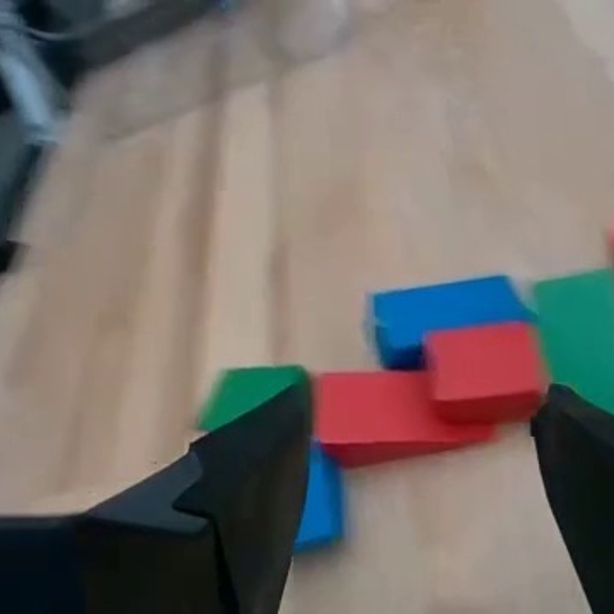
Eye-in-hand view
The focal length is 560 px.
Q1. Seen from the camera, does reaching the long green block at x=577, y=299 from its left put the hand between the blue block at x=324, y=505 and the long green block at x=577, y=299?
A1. Yes.

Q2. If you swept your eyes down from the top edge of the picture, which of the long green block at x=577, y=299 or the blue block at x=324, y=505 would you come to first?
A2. The long green block.

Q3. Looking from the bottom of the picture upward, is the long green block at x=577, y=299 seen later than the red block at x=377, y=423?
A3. Yes.

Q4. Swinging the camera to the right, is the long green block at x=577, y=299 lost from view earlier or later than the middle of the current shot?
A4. Later.

